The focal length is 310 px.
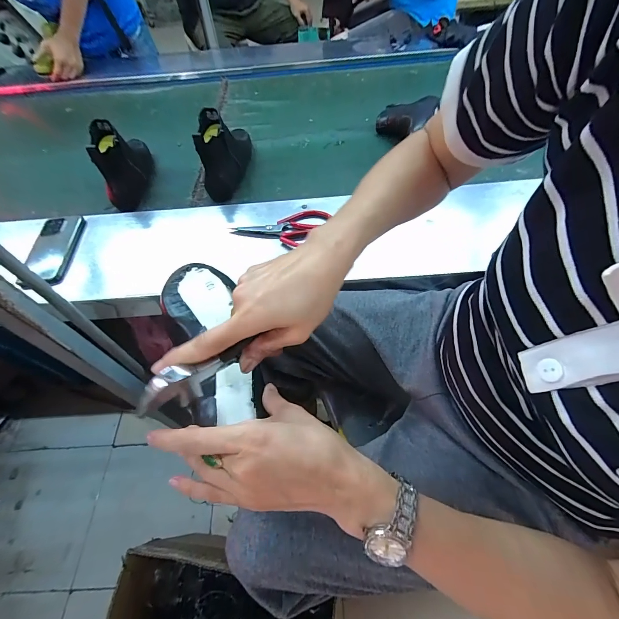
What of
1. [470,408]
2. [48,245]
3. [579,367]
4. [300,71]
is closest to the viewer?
[579,367]

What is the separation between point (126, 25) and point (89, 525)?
1817mm

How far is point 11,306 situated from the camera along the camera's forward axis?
32.3cm

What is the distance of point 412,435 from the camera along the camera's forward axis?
0.411 metres

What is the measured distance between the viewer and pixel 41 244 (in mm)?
609

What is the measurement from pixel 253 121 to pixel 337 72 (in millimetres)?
411

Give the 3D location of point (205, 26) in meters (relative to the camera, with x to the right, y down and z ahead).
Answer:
(-0.446, -1.217, 1.318)

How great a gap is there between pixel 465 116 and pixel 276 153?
25.37 inches

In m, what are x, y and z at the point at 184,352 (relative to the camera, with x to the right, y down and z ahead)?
(-0.093, 0.033, 0.230)

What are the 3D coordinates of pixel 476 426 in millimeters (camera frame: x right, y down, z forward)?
(193, 135, 355)

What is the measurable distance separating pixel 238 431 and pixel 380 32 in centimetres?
152.7

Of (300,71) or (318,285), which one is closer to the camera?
(318,285)

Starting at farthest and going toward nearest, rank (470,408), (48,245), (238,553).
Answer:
(48,245)
(470,408)
(238,553)

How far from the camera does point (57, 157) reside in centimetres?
84.2

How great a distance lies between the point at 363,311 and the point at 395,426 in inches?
6.78

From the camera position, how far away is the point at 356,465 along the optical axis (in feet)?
0.721

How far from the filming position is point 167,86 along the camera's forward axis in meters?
1.090

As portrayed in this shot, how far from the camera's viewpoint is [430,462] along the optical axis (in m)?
0.362

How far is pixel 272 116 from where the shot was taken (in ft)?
3.067

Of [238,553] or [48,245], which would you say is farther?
[48,245]

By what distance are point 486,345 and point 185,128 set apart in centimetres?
94.3

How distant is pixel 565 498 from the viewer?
307mm

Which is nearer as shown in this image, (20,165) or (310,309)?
(310,309)
